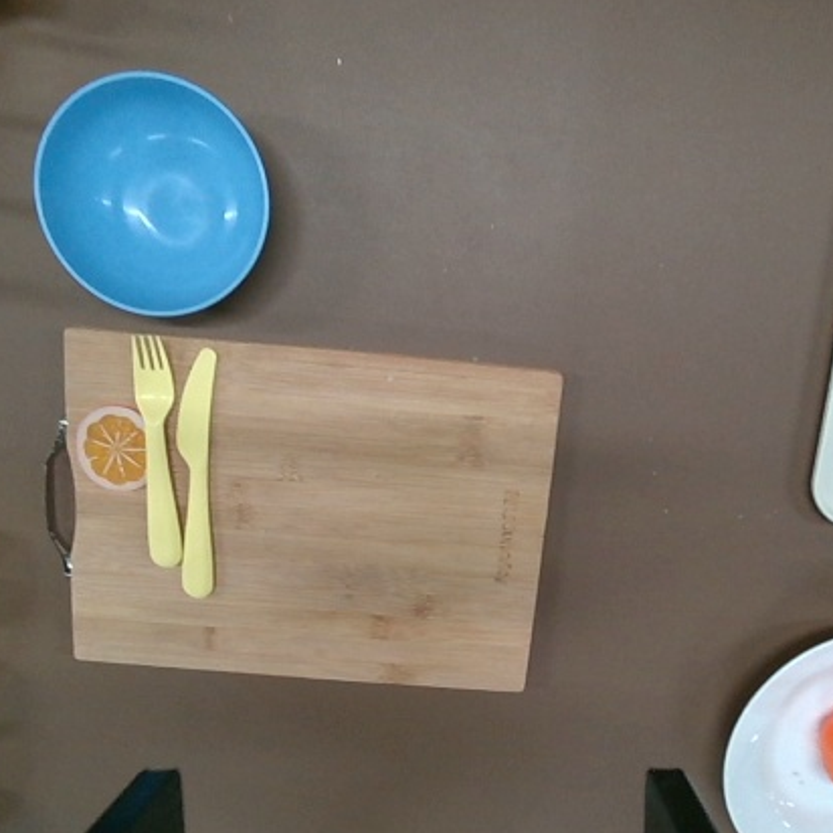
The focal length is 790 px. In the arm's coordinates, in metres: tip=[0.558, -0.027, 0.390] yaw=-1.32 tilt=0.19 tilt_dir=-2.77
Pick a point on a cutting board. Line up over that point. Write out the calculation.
Cutting board: pixel (381, 482)
Spot straight below the gripper: (435, 427)
Error right in the picture ≈ -0.038 m
Error up in the picture ≈ -0.037 m
Picture right, in the arm's axes = (cos(yaw), sin(yaw)) = (cos(-1.32), sin(-1.32)) = (0.248, -0.969)
Picture up, in the arm's axes = (-sin(yaw), cos(yaw)) = (0.969, 0.248)
Move = error right × picture right + error up × picture up = -0.038 × (0.248, -0.969) + (-0.037) × (0.969, 0.248) = (-0.045, 0.028) m
New position = tip + move = (0.558, -0.027) + (-0.045, 0.028) = (0.513, 0.001) m
Distance to move = √((-0.045)² + 0.028²) = 0.053 m
Lined up already (within 0.02 m)? 0.053 ≥ 0.02, so no
